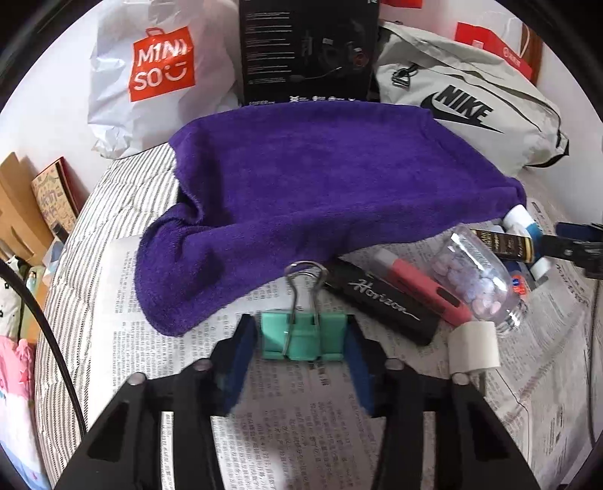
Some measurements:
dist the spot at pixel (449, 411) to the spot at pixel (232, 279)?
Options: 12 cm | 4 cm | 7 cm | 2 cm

12 cm

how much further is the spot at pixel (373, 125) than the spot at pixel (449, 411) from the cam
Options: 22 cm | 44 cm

22 cm

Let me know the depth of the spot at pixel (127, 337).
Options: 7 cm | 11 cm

11 cm

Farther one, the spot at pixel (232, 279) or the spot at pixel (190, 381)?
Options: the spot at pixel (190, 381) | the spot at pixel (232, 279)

the spot at pixel (232, 279)

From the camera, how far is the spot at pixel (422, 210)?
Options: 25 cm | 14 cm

14 cm

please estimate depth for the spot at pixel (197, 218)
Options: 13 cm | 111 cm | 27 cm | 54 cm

13 cm

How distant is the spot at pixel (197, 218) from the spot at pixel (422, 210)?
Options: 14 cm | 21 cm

14 cm

